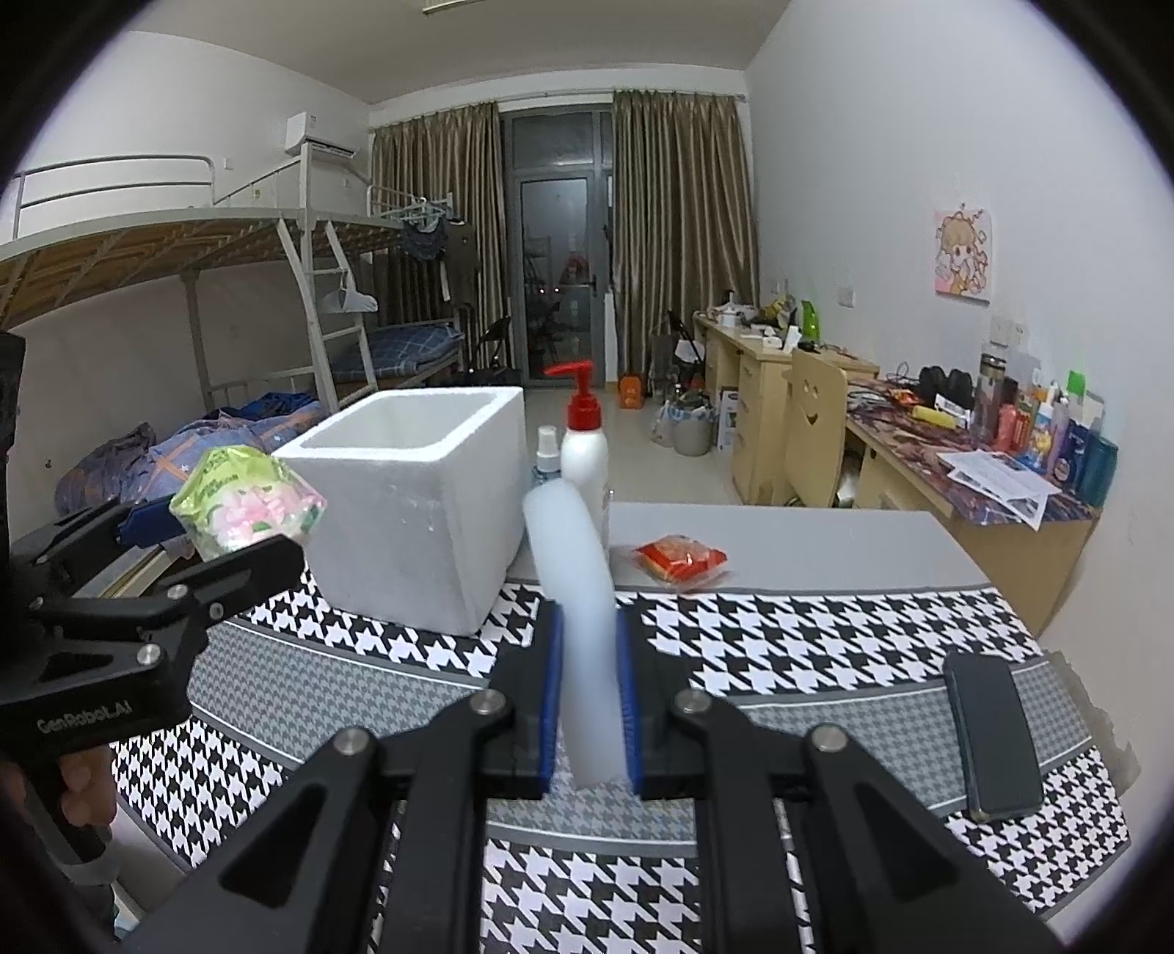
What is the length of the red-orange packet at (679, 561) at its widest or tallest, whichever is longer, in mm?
78 millimeters
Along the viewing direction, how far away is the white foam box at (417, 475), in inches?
11.0 inches
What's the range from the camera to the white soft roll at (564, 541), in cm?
14.4 centimeters
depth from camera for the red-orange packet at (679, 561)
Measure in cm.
40.5 centimeters
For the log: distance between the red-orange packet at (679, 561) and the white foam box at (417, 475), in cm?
24.2 centimeters
